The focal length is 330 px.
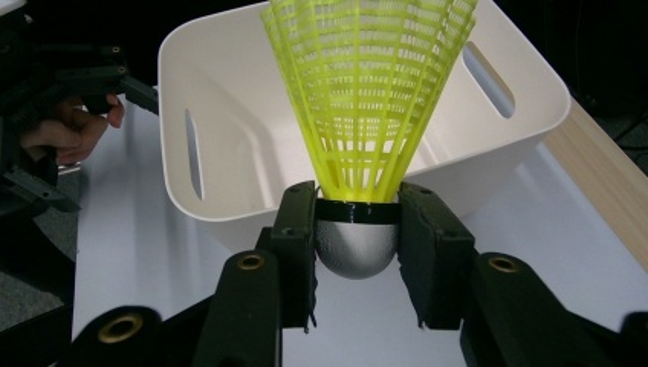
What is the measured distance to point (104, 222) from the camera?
340mm

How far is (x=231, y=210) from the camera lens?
0.954 feet

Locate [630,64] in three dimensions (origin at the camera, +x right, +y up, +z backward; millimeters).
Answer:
(1002, 389, -1075)

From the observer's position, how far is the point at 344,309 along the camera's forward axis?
29.1 cm

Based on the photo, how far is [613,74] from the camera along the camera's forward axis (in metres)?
1.120

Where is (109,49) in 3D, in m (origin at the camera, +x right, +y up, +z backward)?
(-0.174, 0.110, -0.268)

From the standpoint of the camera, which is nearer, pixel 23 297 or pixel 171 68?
pixel 171 68

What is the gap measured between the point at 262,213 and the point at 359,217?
96 mm

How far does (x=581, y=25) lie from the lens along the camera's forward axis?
1.096m

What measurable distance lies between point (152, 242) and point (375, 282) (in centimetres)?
22.1

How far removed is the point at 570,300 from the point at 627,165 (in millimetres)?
203

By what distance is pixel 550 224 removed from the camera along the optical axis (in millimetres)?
322

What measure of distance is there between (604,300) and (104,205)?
487mm

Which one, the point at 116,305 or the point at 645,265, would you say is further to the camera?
the point at 645,265

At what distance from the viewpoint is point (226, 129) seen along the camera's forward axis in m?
0.338

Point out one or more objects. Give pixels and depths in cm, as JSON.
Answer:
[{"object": "yellow shuttlecock", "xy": [366, 98], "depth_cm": 8.3}, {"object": "white bin", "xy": [230, 84], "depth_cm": 31.7}, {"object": "silver cork", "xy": [355, 248], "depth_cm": 9.1}]

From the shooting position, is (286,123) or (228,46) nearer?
(228,46)

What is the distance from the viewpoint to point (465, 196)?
0.262 metres
